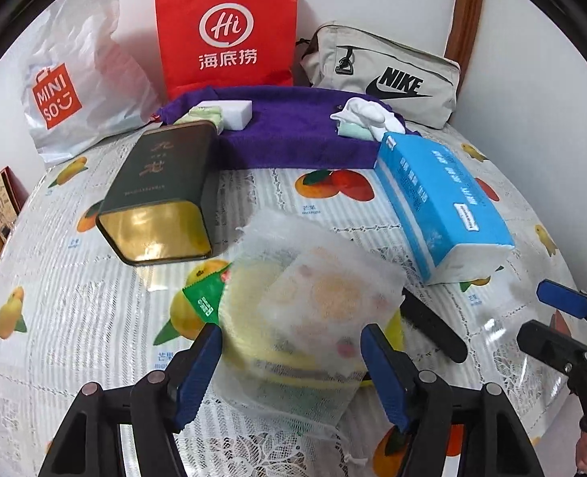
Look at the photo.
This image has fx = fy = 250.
Question: Tell me whether the spot at pixel <357, 194> is closer to the camera than the spot at pixel <344, 317>. Write 1 for yes and 0 for no.
Answer: 0

Question: Is the spot at pixel <295, 60> further away from the camera than the spot at pixel <435, 357>? Write 1 for yes and 0 for no.
Answer: 1

Question: Depth estimate for the spot at pixel <107, 355>, please. Report lengths in metres.
Answer: That's 0.122 m.

Question: Can you tell how far the spot at pixel <227, 437> is from the camera, in metres?
Answer: About 0.103 m.

